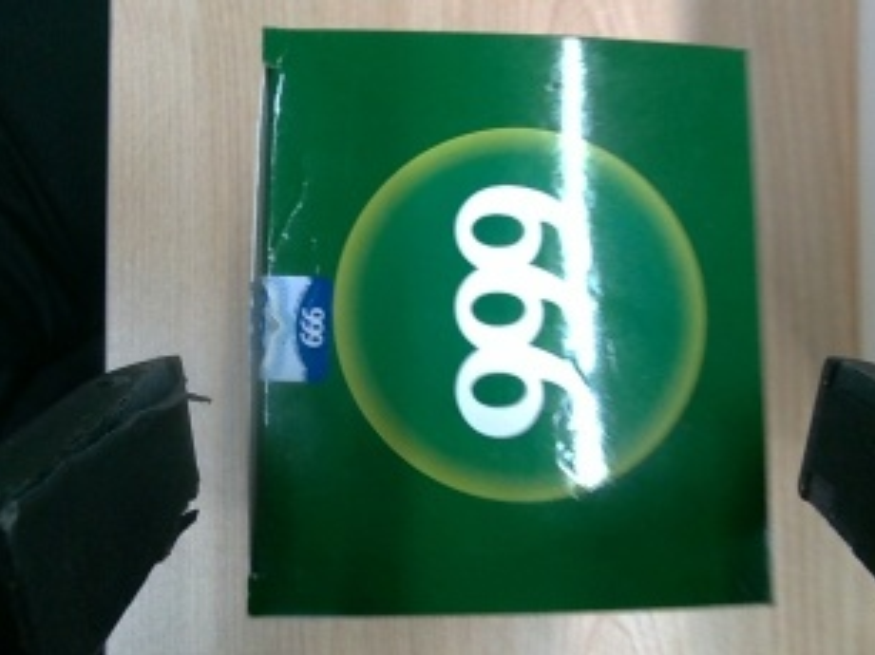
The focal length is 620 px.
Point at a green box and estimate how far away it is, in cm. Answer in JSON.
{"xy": [508, 420], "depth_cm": 8.7}
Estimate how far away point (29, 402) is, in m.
0.25
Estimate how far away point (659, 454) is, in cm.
8.8
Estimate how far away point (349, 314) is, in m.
0.09
